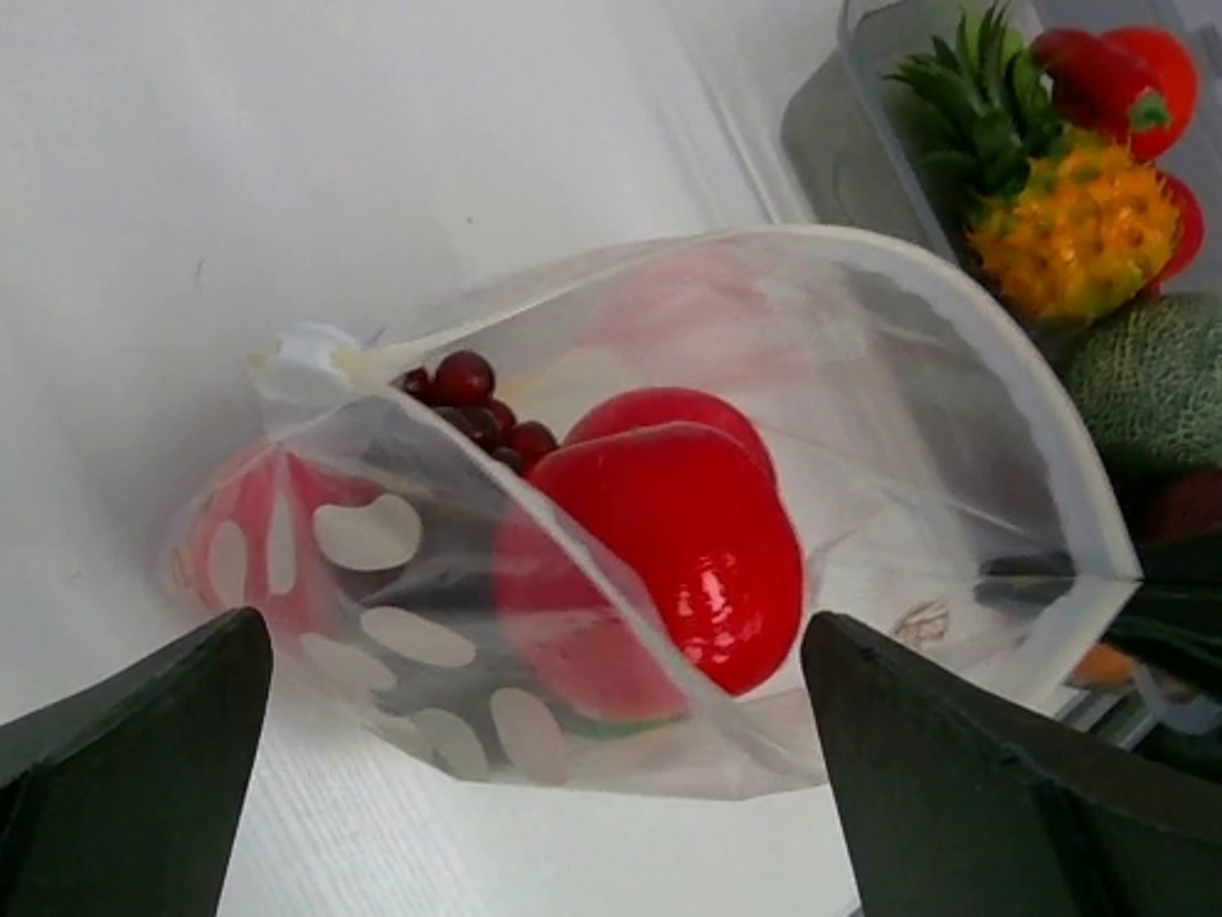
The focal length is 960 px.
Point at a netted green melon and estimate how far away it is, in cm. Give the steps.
Location: (1193, 373)
Opposite edges: (1179, 294), (1184, 469)
Size in the image = sqrt((1184 - 1179)^2 + (469 - 294)^2) = 175 px
True size ≈ 9.9 cm
Depth = focal length * true size / size in the image = 960 * 9.9 / 175 = 54.3 cm
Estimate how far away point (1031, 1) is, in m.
0.598
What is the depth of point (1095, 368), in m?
0.548
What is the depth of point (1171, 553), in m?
0.238
